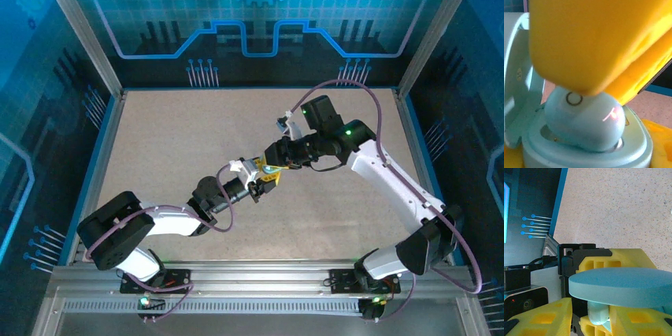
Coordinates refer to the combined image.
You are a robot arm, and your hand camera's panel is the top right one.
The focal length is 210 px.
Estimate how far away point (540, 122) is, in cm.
6.2
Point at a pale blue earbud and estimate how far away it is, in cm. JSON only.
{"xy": [583, 122], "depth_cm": 4.8}
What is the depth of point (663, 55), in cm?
7.1
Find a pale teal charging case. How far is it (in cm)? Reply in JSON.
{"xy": [589, 157], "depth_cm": 5.0}
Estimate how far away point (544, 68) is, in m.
0.040
